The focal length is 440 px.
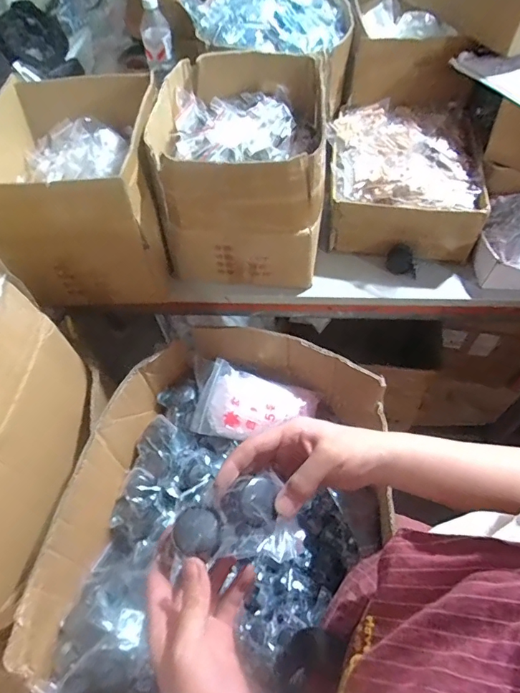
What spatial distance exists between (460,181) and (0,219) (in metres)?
0.725

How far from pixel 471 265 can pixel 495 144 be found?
203 mm

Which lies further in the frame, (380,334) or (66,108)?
(380,334)

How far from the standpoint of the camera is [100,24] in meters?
1.252

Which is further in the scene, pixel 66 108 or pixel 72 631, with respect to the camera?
pixel 66 108

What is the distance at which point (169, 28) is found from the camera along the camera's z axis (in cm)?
105.3

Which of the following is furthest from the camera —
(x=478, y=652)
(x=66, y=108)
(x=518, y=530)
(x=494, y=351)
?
(x=494, y=351)

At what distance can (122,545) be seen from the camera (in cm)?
73.6

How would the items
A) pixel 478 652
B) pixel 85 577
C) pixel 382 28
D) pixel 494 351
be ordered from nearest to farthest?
pixel 478 652
pixel 85 577
pixel 382 28
pixel 494 351

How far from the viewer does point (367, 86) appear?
932mm

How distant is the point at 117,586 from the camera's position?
679 mm

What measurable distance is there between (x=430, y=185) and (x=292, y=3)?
1.641ft

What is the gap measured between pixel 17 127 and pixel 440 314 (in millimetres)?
813

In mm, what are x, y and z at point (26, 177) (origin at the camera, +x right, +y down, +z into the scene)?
(-421, -306, 800)

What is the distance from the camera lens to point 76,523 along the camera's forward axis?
64.1 centimetres

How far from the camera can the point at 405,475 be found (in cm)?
42.5

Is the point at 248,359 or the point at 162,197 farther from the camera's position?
the point at 248,359

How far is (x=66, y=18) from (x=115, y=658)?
5.072 ft

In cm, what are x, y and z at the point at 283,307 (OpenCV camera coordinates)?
(4.2, -7.1, 80.2)

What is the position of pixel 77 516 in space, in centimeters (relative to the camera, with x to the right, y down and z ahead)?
(-26.5, 24.7, 64.3)

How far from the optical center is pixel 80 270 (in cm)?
70.4

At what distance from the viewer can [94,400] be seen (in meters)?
0.757

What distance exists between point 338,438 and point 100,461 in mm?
436
